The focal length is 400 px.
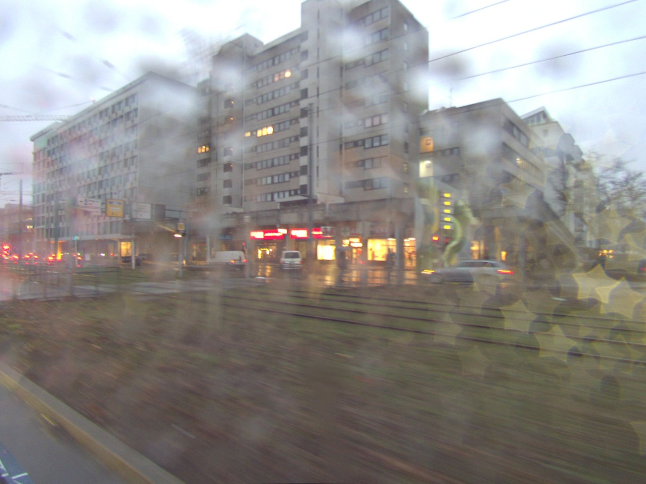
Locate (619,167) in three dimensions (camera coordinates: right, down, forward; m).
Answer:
(21.86, -5.38, 30.65)

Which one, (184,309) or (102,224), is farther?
(102,224)

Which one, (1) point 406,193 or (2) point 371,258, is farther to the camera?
(1) point 406,193

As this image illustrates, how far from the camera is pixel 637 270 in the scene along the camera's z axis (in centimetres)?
3026

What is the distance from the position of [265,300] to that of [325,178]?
43422 mm

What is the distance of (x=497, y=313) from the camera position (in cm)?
1108

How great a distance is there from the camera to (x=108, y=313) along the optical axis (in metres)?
10.3

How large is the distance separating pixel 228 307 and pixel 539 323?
7991 mm

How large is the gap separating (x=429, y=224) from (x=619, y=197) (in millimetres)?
13372

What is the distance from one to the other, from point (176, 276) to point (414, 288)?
16.4m

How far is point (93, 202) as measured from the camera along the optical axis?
41733mm

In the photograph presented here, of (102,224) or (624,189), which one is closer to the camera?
(624,189)

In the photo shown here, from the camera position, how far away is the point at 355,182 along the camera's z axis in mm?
55708

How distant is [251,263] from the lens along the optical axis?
52467 mm

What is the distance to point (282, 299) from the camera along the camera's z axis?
1412 centimetres

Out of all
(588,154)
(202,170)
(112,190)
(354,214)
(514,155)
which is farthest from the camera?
(202,170)

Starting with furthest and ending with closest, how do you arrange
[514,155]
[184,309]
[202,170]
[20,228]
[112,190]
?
[202,170]
[514,155]
[20,228]
[112,190]
[184,309]

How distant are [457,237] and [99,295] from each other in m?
28.3

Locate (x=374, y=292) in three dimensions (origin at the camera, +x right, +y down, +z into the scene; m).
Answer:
(2.03, 1.98, 16.33)

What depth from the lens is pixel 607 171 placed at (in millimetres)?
30661

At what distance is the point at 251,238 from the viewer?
51700 millimetres

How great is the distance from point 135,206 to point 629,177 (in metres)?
47.4

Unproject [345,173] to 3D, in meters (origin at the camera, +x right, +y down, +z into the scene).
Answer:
(3.08, -9.39, 56.88)
